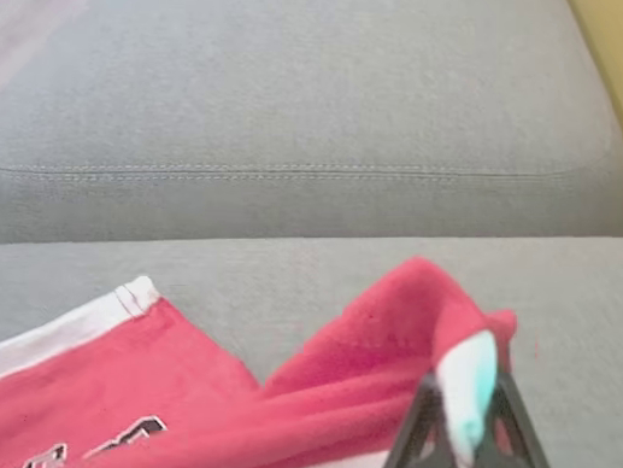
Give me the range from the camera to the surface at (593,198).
0.467 m

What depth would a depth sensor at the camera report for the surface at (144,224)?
0.517 m

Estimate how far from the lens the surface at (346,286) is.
0.325 m

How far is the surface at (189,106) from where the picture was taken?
0.529 m

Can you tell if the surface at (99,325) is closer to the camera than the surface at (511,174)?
Yes

